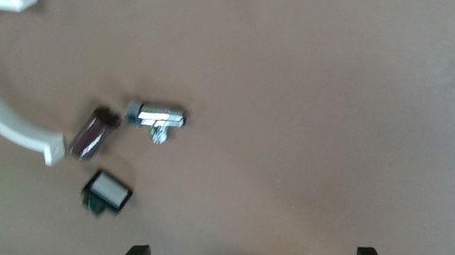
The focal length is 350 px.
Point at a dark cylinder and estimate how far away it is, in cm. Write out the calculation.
Position in the image: (105, 121)
Edge pixels: (84, 125), (102, 141)
Apparent span = sqrt((102 - 84)**2 + (141 - 125)**2) = 24 px
Physical span ~ 2.4 cm
Distance = focal length * physical span / apparent span = 350 * 2.4 / 24 = 35.0 cm
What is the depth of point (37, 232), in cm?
49.3
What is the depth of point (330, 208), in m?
0.416
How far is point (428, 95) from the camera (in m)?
0.333
